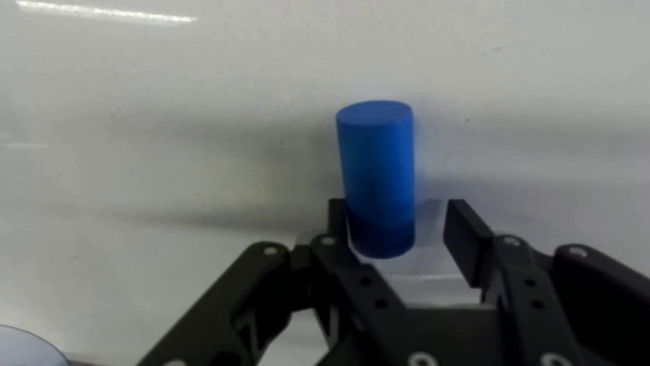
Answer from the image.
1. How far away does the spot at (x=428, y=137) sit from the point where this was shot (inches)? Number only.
6.3
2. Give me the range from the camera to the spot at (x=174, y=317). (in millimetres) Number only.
215
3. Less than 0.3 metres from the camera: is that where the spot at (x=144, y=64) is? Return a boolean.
true
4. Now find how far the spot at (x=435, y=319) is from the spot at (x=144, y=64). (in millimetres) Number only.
140
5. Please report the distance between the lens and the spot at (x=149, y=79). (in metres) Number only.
0.150
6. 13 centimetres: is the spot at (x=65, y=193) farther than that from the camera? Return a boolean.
true
